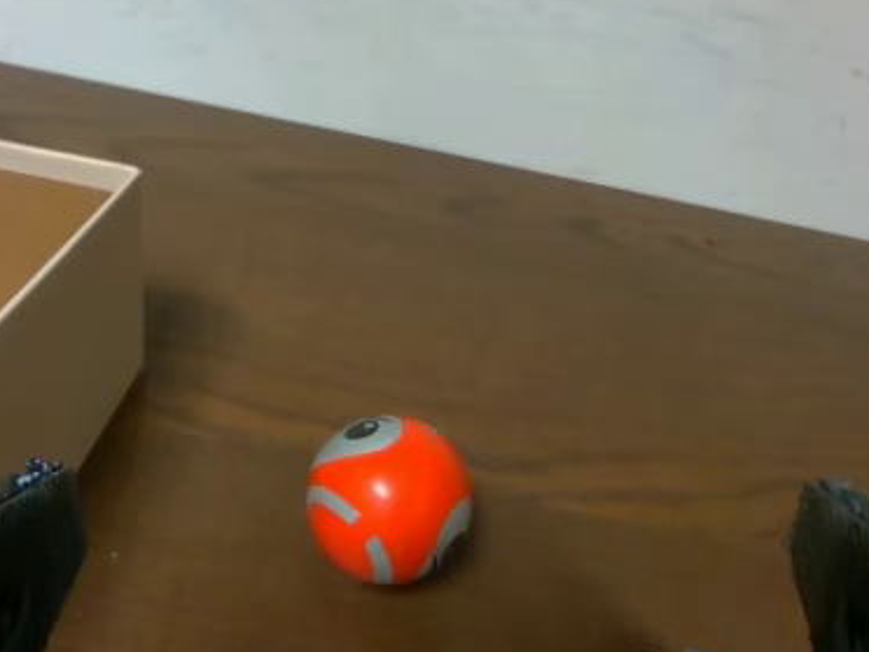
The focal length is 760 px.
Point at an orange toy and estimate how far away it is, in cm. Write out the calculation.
Location: (386, 489)
Opposite edges: (329, 441), (447, 558)
Apparent span = sqrt((447 - 329)**2 + (558 - 441)**2) = 166 px
Actual span ~ 5.6 cm
Depth = focal length * actual span / apparent span = 760 * 5.6 / 166 = 25.6 cm
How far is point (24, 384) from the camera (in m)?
0.23
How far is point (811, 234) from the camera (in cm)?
61.1
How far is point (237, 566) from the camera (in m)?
0.27
